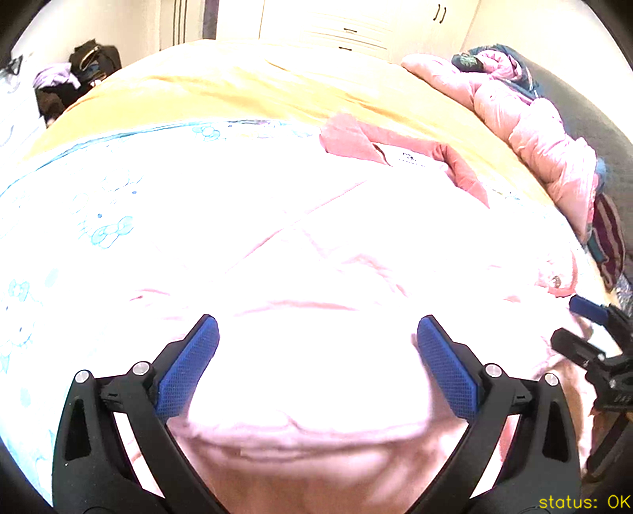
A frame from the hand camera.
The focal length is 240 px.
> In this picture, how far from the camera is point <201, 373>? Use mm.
84 mm
